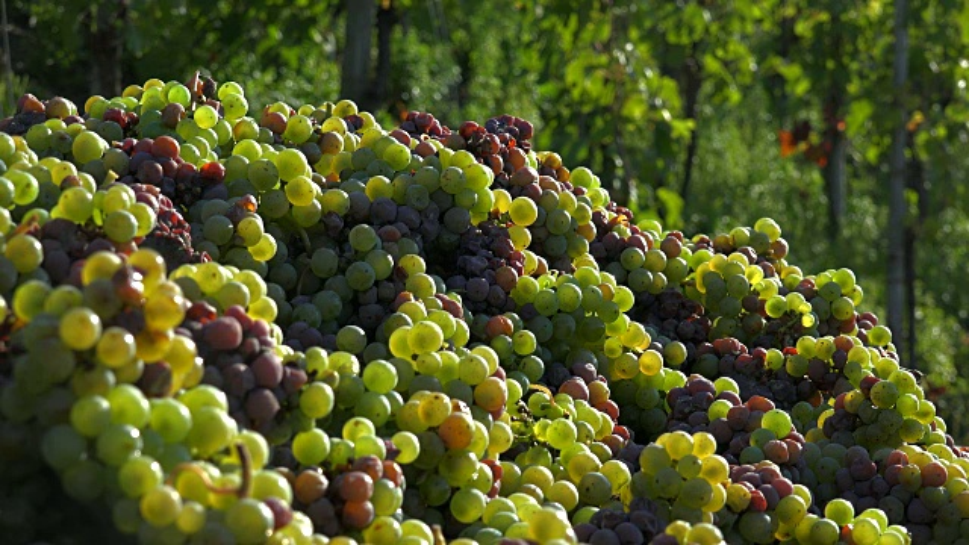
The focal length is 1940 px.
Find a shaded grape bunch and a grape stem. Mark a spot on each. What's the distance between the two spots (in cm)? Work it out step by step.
Shaded grape bunch: at (246, 368), depth ≈ 91.7 cm
Grape stem: at (223, 489), depth ≈ 84.7 cm
Difference in the image plane ≈ 4.9 cm
Depth difference = 91.7 − 84.7 = 7.0 cm
Distance = √(difference in the image plane² + depth difference²) = √(4.9² + 7.0²) = 8.5 cm
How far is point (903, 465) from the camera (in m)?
1.159
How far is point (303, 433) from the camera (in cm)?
94.1
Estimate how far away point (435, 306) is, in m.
1.117
